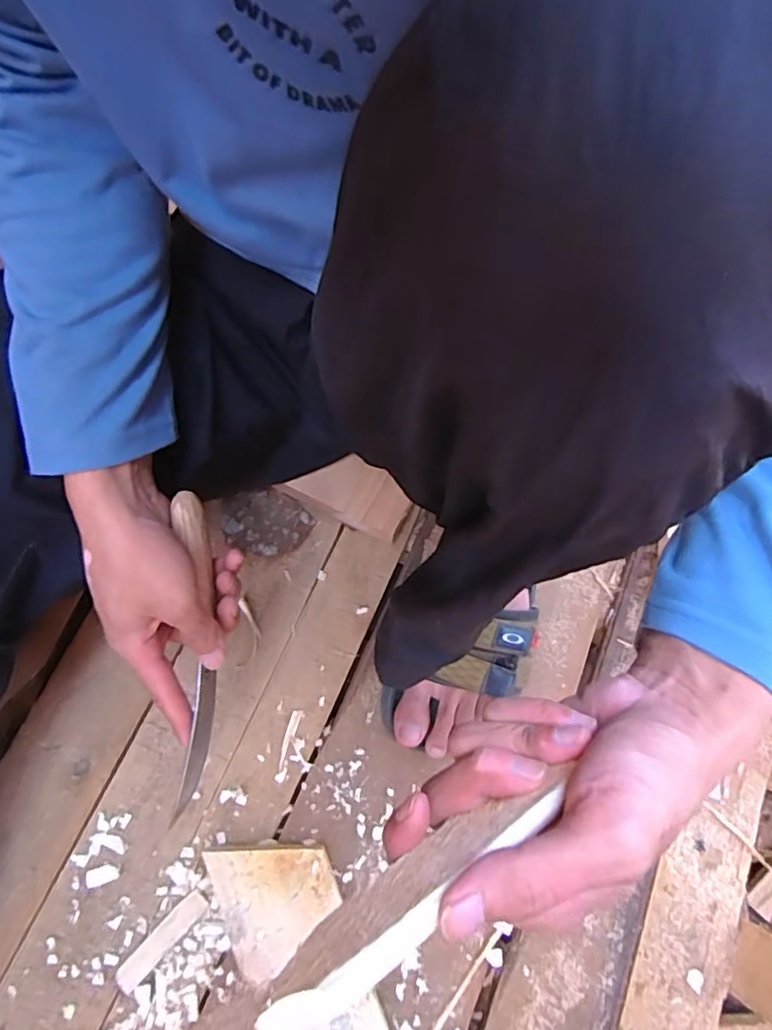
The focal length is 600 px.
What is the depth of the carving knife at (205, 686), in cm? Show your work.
Edge pixels: (190, 492), (188, 804)
True size parallel to the image plane ≈ 20.7 cm
Size in pixels = √((190 − 188)² + (804 − 492)²) = 312 px
Distance = focal length × true size ÷ size in pixels = 600 × 20.7 ÷ 312 = 39.8 cm
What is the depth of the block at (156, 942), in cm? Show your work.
Edge pixels: (202, 896), (118, 988)
True size parallel to the image plane ≈ 9.7 cm
Size in pixels = √((202 − 118)² + (988 − 896)²) = 125 px
Distance = focal length × true size ÷ size in pixels = 600 × 9.7 ÷ 125 = 46.6 cm
